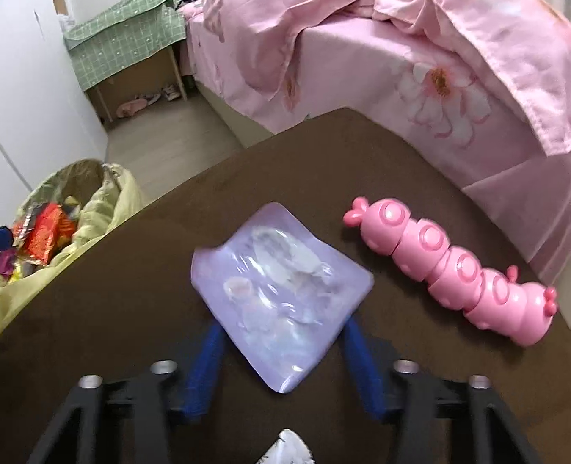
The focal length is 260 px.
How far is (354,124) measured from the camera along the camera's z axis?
0.205 meters

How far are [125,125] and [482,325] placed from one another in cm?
189.9

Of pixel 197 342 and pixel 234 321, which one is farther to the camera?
pixel 234 321

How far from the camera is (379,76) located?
0.791 feet

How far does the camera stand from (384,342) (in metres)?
0.085

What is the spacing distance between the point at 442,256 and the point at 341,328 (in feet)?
0.208

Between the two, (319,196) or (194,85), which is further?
(194,85)

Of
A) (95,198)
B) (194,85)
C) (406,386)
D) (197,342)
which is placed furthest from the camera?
(194,85)

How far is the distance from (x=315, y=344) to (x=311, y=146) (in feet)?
0.460

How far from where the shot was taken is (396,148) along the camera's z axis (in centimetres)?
18.8

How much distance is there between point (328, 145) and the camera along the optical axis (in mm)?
189

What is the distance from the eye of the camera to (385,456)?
3.27 inches

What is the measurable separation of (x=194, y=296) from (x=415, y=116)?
0.839 ft

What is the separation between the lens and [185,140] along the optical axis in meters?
1.169

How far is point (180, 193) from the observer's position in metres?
0.170

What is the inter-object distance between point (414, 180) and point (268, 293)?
0.430ft

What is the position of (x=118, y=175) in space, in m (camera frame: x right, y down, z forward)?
(-0.181, -0.065, 0.239)

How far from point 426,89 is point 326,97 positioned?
0.591 feet

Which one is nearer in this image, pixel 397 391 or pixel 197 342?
pixel 397 391

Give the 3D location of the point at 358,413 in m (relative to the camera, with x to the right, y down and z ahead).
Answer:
(0.034, 0.084, 0.097)

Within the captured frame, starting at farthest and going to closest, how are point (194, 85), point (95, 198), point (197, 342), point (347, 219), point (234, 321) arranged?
point (194, 85) → point (95, 198) → point (347, 219) → point (234, 321) → point (197, 342)

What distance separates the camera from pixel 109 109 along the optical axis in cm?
141.4

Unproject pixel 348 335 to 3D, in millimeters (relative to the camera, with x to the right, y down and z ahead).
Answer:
(26, 41, 97)
